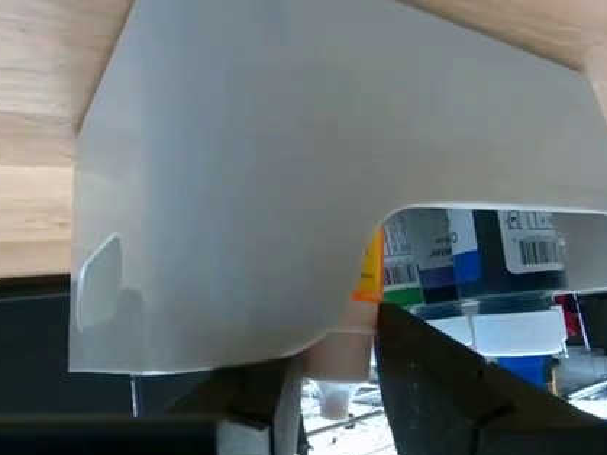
What depth would a depth sensor at the camera report for the spot at pixel x=519, y=334?
Options: 26.5cm | 15.9cm
Answer: 15.9cm
Which of the spot at pixel x=410, y=2 and the spot at pixel x=48, y=163 is at the front, depth-wise?
Options: the spot at pixel x=410, y=2 | the spot at pixel x=48, y=163
Answer: the spot at pixel x=410, y=2
What depth would a depth sensor at the camera report for the spot at pixel x=365, y=31?
Options: 21.6cm | 41.1cm | 11.3cm | 78.4cm
Answer: 11.3cm
Estimate the true distance between the spot at pixel x=48, y=163 and the spot at pixel x=448, y=78.
Options: 9.7cm | 15.2cm | 23.8cm
Answer: 15.2cm
7.1cm: is the spot at pixel x=236, y=452 farther than that from the camera?
Options: No | Yes
Answer: No
How far from the spot at pixel x=410, y=2 is the spot at pixel x=365, y=31?
Options: 0.7cm | 1.4cm | 2.5cm
Answer: 2.5cm
